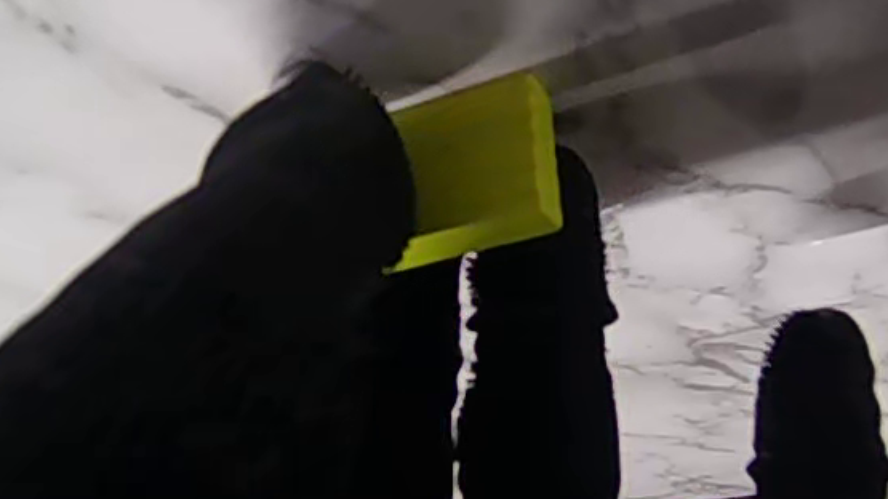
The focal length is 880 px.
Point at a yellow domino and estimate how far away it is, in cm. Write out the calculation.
Pixel: (482, 171)
Edge pixels: (447, 94), (487, 249)
Apparent size = sqrt((487 - 447)^2 + (249 - 94)^2) = 160 px
Real size ≈ 2.0 cm
Depth = focal length * real size / apparent size = 880 * 2.0 / 160 = 11.0 cm
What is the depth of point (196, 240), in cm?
6.9
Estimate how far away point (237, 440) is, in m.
0.060
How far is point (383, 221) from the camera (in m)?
0.085
